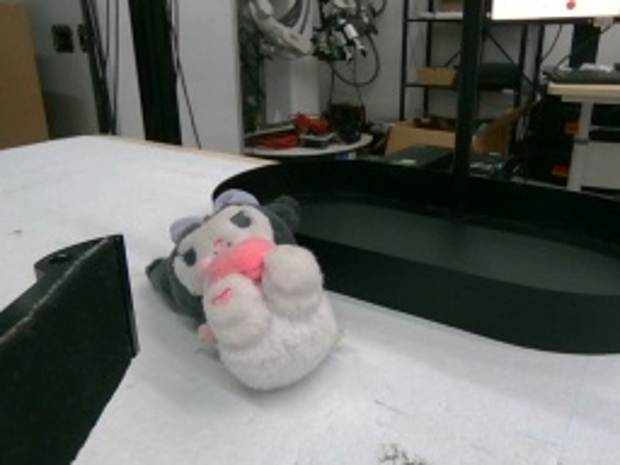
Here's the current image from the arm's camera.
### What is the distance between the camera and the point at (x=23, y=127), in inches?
77.8

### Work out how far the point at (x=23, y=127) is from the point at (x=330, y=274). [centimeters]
204.8

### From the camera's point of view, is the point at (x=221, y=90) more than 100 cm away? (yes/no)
yes

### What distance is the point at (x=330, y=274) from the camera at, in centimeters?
28.3

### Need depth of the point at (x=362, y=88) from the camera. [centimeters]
340.2

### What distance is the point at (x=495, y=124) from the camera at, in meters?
2.343

